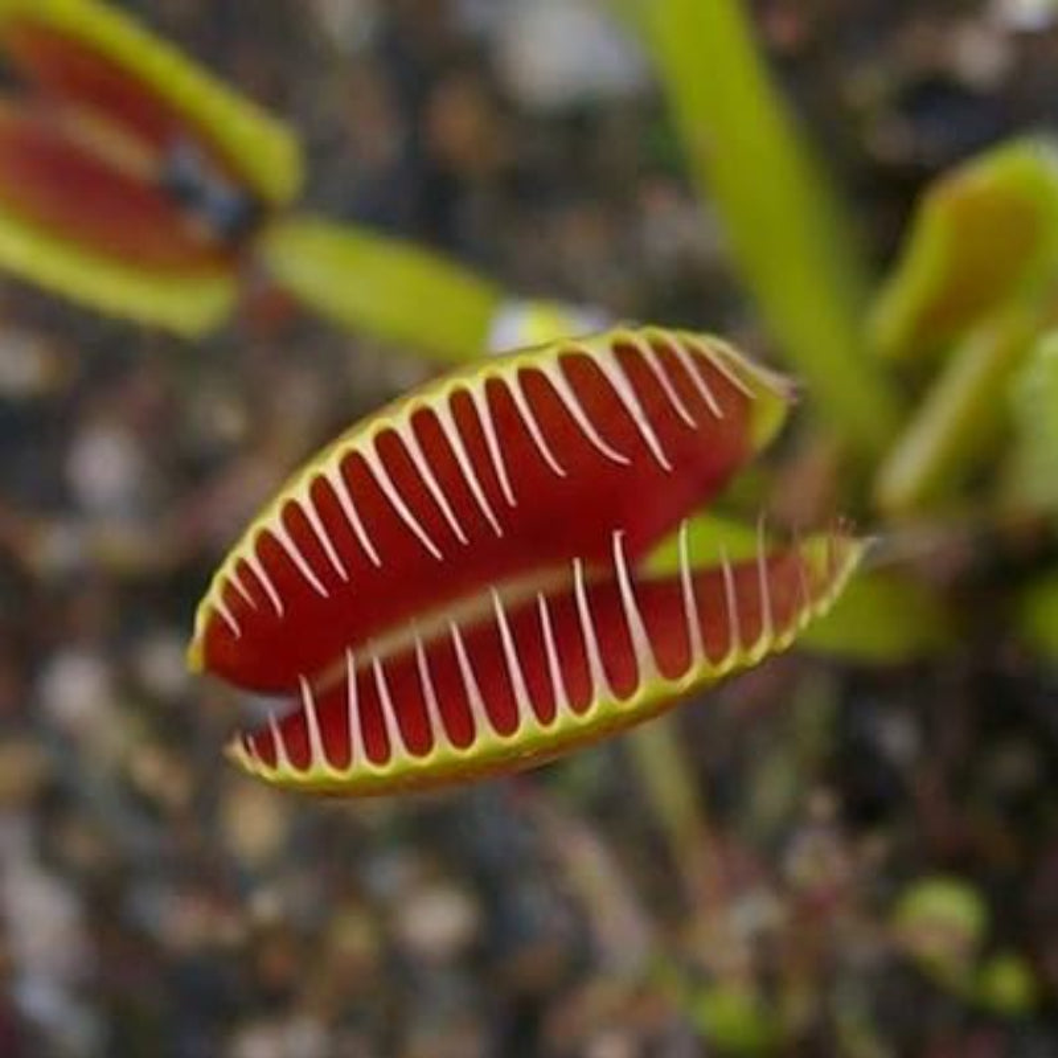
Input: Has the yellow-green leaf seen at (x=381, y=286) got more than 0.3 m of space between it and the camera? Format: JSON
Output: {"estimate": false}
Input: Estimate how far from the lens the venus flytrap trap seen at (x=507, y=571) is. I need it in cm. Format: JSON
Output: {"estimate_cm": 14.6}
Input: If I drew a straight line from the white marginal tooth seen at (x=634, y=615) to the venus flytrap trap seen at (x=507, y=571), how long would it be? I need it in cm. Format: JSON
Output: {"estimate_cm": 0.8}
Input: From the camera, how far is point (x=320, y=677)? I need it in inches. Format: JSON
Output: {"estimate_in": 5.7}
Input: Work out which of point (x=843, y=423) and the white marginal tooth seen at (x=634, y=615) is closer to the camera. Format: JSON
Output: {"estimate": "white marginal tooth seen at (x=634, y=615)"}
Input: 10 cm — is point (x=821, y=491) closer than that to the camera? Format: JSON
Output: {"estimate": false}
